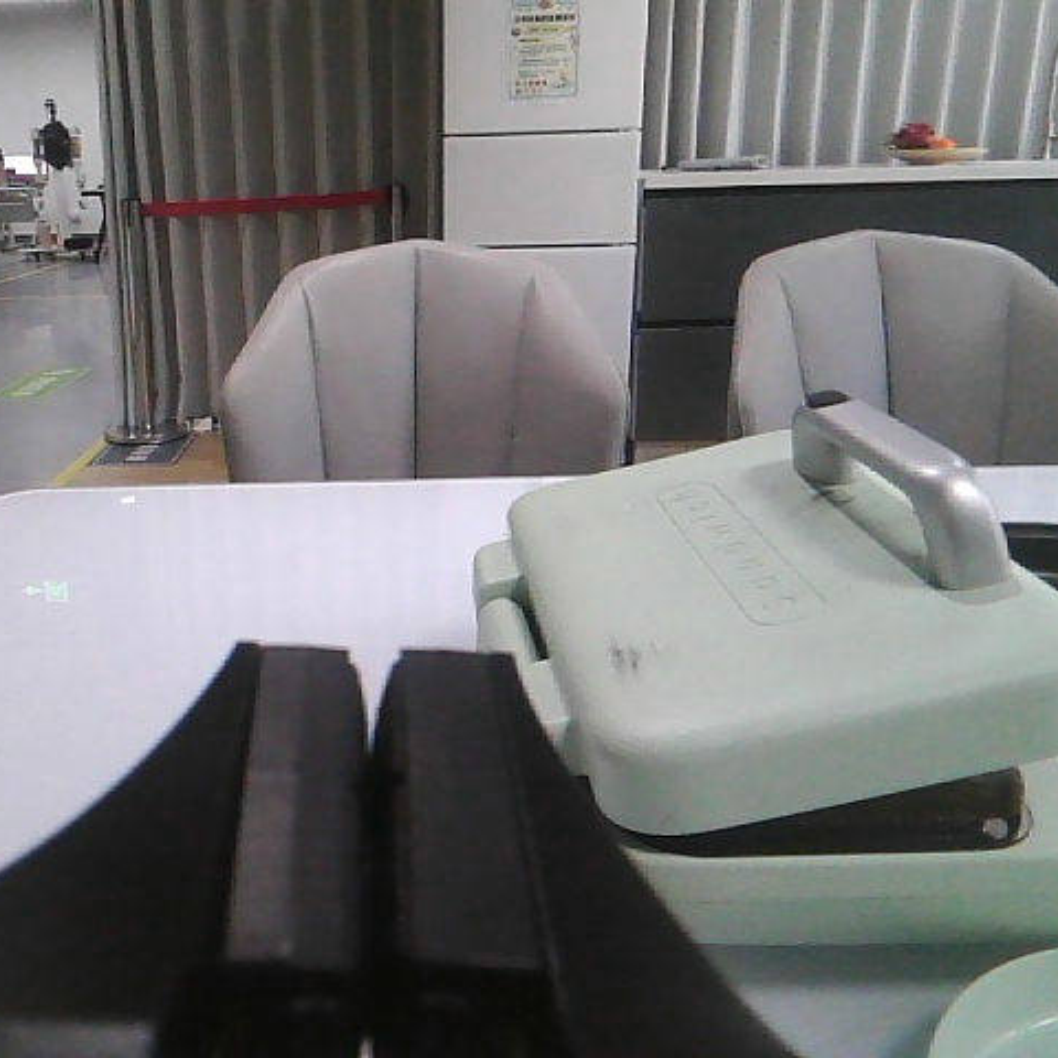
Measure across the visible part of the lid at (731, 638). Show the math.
Physical size ≈ 15.4 cm
Opposite edges: (560, 687), (1009, 559)
Size in pixels = √((1009 - 560)² + (687 - 559)²) = 467 px
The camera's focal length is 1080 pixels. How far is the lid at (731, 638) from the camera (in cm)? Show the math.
Distance from the camera = focal length · physical size / size in pixels = 1080 · 15.4 / 467 = 35.6 cm
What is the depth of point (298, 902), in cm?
7.7
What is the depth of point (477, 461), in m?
1.391
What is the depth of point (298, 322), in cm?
136.3
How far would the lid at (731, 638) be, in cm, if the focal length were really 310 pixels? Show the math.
Distance from the camera = focal length · physical size / size in pixels = 310 · 15.4 / 467 = 10.2 cm
